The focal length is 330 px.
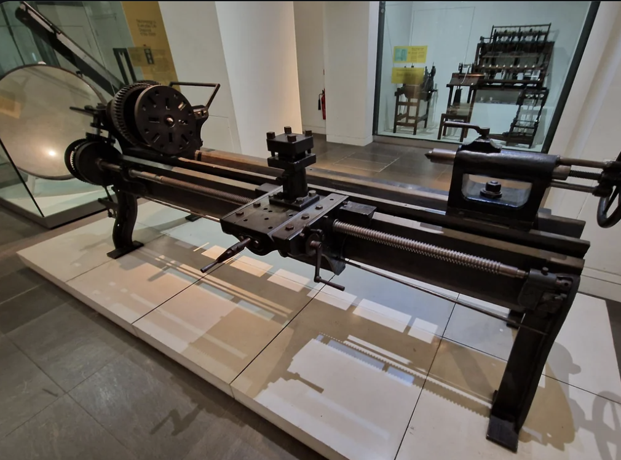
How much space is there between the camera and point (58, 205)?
298 cm

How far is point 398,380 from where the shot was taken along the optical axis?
132 cm

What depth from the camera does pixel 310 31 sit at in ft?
16.0

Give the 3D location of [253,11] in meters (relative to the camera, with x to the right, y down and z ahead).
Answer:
(-0.48, -1.85, 2.78)

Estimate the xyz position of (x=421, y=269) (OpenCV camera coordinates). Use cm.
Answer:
(37, 13, 109)

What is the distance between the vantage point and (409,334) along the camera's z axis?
1.53 meters

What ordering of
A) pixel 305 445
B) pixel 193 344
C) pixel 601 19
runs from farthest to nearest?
pixel 601 19 > pixel 193 344 > pixel 305 445

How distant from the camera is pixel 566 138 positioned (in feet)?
10.4

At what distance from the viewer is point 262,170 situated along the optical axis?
4.98 ft

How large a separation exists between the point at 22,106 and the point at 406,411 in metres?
3.63

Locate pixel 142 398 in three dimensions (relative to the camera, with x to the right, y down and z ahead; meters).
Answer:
(-0.71, 0.71, 1.39)

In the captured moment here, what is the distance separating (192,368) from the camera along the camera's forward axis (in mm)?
1464

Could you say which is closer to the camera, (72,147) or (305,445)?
(305,445)

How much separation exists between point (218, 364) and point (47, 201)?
2709 millimetres

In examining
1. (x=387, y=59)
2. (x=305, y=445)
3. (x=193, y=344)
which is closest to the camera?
(x=305, y=445)

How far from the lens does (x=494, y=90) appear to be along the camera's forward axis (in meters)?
3.98

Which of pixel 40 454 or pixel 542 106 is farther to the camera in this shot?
pixel 542 106

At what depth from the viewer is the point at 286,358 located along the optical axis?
144 cm

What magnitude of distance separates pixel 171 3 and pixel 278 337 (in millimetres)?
2830

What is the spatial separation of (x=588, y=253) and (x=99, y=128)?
9.12ft

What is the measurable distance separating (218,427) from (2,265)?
2.18 meters

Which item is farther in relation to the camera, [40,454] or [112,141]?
[112,141]

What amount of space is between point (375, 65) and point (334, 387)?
13.8ft
